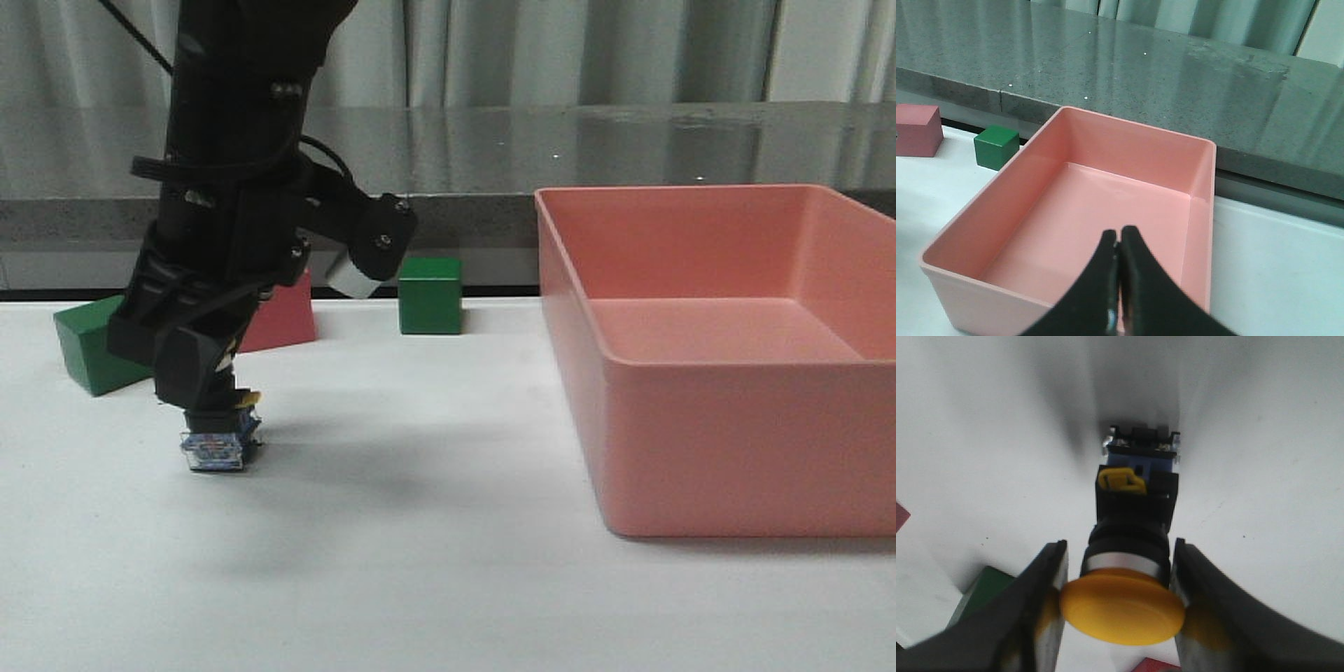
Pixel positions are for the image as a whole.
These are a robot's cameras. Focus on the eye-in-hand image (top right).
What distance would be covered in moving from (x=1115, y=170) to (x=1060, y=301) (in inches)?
19.43

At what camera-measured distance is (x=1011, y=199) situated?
1.359 feet

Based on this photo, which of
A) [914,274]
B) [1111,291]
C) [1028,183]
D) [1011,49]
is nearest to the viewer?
[1111,291]

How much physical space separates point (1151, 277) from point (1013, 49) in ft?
2.39

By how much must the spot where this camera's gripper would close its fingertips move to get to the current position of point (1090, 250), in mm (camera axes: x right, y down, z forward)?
(-37, 81, 315)

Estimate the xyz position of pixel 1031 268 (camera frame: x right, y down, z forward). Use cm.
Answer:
(-9.9, 12.4, 39.8)

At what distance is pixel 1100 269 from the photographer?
0.281 feet

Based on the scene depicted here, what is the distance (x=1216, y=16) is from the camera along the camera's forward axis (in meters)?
1.06

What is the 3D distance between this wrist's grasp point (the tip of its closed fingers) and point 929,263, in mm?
241

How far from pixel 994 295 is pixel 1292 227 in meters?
0.44

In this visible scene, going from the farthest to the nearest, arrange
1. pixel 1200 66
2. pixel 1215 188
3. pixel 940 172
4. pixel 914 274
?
pixel 1200 66 → pixel 1215 188 → pixel 940 172 → pixel 914 274

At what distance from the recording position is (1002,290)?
0.27 metres

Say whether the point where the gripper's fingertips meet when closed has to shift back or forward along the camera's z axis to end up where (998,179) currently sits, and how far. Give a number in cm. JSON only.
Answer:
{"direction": "forward", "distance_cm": 25.9}

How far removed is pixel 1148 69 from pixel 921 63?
1.419 ft

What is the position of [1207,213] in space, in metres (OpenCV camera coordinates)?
(0.102, 0.060, 0.391)

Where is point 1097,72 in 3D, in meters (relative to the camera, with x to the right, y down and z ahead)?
(-0.040, -0.175, 0.692)

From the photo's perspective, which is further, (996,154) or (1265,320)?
(996,154)

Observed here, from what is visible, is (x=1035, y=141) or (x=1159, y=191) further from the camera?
(x=1159, y=191)

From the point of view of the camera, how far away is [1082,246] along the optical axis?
435mm

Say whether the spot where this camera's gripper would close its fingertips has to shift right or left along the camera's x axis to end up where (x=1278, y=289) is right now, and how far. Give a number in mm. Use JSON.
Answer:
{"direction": "right", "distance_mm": 195}

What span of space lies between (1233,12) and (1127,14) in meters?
0.32

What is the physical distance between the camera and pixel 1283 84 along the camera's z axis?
79.5 centimetres

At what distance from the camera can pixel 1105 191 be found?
529 millimetres

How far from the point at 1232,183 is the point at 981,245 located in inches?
14.92

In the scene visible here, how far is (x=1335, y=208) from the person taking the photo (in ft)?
1.75

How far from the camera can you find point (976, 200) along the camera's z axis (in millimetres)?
343

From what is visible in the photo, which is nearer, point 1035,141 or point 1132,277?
point 1132,277
